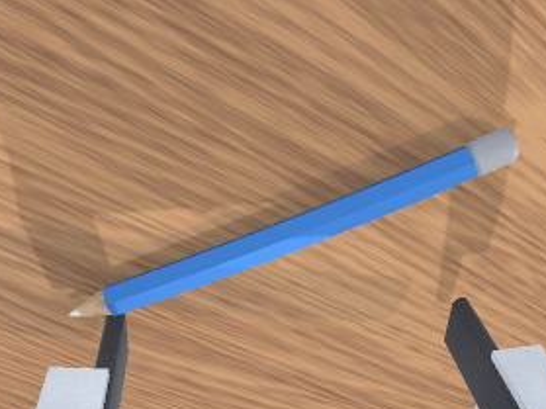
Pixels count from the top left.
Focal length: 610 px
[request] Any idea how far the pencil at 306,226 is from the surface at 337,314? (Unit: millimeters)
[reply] 46
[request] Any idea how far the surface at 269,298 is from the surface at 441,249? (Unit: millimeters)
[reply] 57
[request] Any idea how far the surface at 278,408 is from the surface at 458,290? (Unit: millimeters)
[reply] 79
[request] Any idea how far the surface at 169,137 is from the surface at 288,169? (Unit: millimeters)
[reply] 33
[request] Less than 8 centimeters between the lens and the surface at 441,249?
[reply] Nope
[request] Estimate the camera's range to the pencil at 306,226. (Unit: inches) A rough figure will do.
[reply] 7
